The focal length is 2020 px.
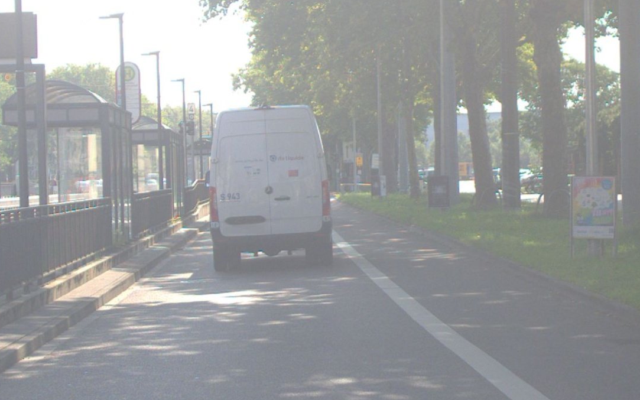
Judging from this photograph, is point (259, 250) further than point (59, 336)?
Yes

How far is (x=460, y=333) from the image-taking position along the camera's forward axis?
1921 cm

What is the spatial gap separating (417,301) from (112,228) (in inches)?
365

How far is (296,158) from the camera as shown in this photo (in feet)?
104

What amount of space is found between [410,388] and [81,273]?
13.2 meters

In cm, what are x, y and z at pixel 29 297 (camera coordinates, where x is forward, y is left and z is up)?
(2184, 314, -105)

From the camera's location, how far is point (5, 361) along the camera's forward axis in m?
15.9

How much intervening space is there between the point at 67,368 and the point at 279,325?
15.9 feet

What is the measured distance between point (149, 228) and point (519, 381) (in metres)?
25.8

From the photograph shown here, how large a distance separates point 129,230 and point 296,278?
248 inches

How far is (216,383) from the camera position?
48.9 ft

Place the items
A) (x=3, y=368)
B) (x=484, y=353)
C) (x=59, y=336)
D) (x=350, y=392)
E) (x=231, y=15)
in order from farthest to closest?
(x=231, y=15), (x=59, y=336), (x=484, y=353), (x=3, y=368), (x=350, y=392)

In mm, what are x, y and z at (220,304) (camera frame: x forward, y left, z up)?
(24821, 1224, -1273)

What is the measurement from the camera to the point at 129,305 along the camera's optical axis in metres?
25.5

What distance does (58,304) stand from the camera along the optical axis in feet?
75.9

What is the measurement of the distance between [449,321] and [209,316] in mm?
3267

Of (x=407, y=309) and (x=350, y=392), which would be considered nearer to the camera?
(x=350, y=392)

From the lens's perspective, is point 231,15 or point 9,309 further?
point 231,15

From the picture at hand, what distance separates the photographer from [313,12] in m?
64.2

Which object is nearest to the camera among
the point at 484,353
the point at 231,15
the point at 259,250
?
the point at 484,353

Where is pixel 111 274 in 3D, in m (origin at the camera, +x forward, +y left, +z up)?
(30.07, 3.09, -1.10)

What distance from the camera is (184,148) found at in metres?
55.5

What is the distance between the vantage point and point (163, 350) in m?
17.9
